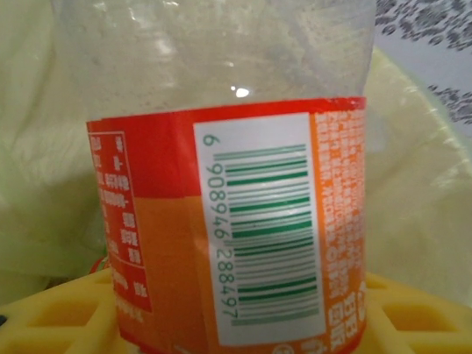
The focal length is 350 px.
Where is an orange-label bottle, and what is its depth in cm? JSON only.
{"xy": [232, 202], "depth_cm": 4.9}
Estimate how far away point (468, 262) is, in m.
0.15
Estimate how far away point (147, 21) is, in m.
0.07
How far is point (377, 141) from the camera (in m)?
0.19
